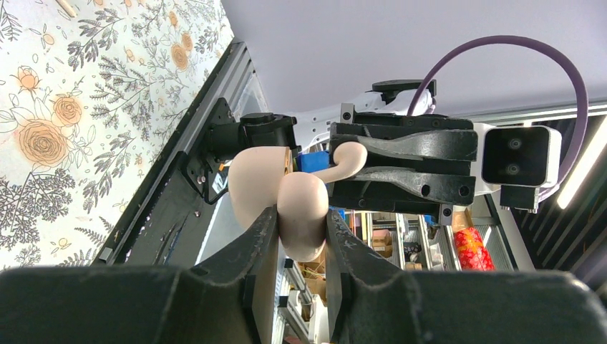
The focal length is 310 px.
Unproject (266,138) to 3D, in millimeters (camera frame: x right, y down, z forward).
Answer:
(-58, -56, 470)

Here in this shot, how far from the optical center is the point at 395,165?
18.4cm

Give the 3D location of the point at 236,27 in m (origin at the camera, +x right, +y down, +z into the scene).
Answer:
(-0.156, -0.336, 0.697)

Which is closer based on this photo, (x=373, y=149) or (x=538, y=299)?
(x=538, y=299)

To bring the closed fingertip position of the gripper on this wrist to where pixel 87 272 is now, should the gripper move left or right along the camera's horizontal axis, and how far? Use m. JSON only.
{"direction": "left", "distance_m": 0.022}

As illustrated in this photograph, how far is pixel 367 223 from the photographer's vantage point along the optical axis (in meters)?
4.45

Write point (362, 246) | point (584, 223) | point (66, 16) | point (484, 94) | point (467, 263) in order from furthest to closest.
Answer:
1. point (467, 263)
2. point (584, 223)
3. point (484, 94)
4. point (66, 16)
5. point (362, 246)

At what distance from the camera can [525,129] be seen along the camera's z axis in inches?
8.34

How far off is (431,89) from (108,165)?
1.587ft

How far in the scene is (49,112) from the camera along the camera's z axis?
277 millimetres

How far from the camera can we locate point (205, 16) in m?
0.56

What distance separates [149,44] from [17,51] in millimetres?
175

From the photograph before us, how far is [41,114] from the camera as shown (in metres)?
0.27

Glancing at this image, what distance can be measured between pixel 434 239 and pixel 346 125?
4655mm

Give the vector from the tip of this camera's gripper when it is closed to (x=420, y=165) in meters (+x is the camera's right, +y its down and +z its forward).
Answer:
(0.076, -0.025, 0.047)

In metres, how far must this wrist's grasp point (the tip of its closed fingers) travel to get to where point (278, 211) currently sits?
0.02

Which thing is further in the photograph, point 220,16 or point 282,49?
point 282,49

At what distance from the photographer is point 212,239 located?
0.52 meters

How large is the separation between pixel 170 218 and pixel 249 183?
332 mm

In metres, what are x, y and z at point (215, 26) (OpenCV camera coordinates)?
(-0.175, -0.292, 0.599)

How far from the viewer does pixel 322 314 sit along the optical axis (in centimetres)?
103.9

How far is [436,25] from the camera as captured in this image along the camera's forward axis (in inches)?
26.22

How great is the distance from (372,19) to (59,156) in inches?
24.75

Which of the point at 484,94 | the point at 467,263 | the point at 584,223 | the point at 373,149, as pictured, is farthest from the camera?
the point at 467,263

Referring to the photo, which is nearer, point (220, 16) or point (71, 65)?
point (71, 65)

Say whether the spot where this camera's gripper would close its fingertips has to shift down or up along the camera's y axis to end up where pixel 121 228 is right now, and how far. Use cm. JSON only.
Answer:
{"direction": "down", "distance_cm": 4.2}

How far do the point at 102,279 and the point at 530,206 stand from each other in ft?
0.85
